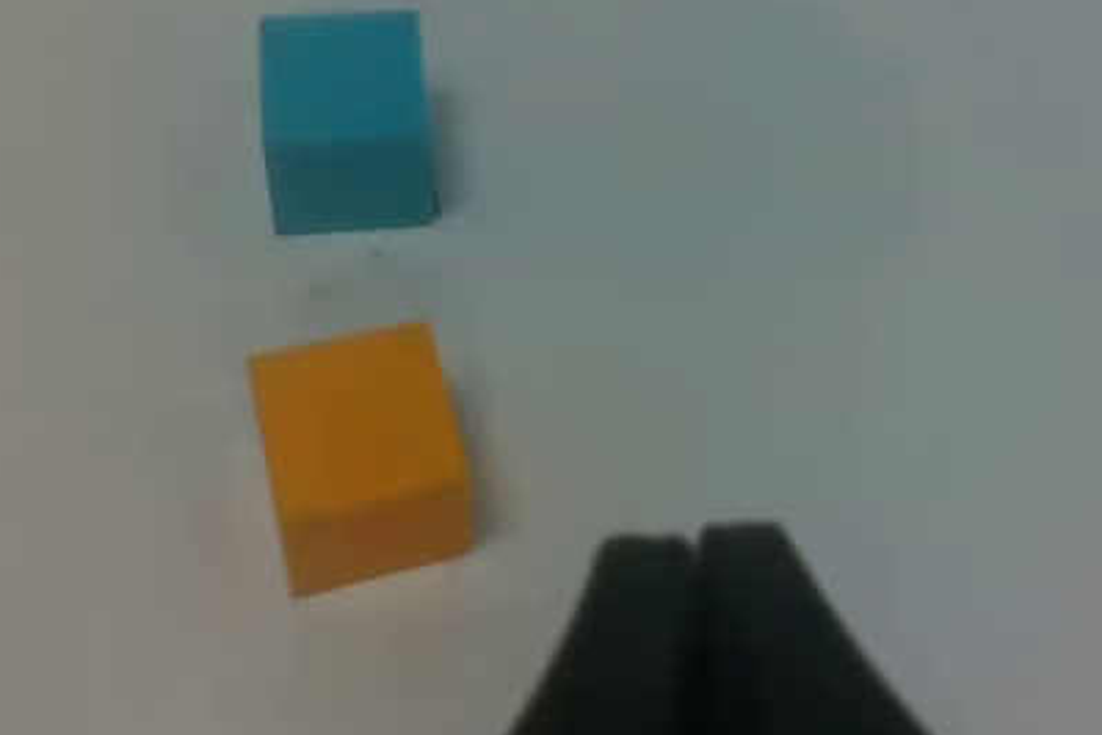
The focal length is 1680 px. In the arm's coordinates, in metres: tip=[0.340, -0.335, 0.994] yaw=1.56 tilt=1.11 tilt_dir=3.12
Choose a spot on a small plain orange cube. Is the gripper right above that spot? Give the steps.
Small plain orange cube: pixel (371, 479)
Going straight down, the gripper lands: below the image
Gap right in the image ≈ -0.041 m
Gap up in the image ≈ 0.131 m
Image right, in the arm's axes = (cos(yaw), sin(yaw)) = (cos(1.56), sin(1.56)) = (0.011, 1.000)
Image up, in the arm's axes = (-sin(yaw), cos(yaw)) = (-1.000, 0.011)
Move = gap right · image right + gap up · image up = -0.041 · (0.011, 1.000) + 0.131 · (-1.000, 0.011) = (-0.131, -0.040) m
Goal = tip + move = (0.340, -0.335) + (-0.131, -0.040) = (0.209, -0.375) m
Length of the move = √((-0.131)² + (-0.040)²) = 0.137 m
Lined up (within 0.02 m)? 0.137 ≥ 0.02, so no
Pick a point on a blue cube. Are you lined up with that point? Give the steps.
Blue cube: pixel (346, 100)
Going straight down, the gripper lands: below the image
Gap right in the image ≈ -0.056 m
Gap up in the image ≈ 0.235 m
Image right, in the arm's axes = (cos(yaw), sin(yaw)) = (cos(1.56), sin(1.56)) = (0.011, 1.000)
Image up, in the arm's axes = (-sin(yaw), cos(yaw)) = (-1.000, 0.011)
Move = gap right · image right + gap up · image up = -0.056 · (0.011, 1.000) + 0.235 · (-1.000, 0.011) = (-0.236, -0.053) m
Goal = tip + move = (0.340, -0.335) + (-0.236, -0.053) = (0.104, -0.388) m
Length of the move = √((-0.236)² + (-0.053)²) = 0.242 m
Lined up (within 0.02 m)? 0.242 ≥ 0.02, so no
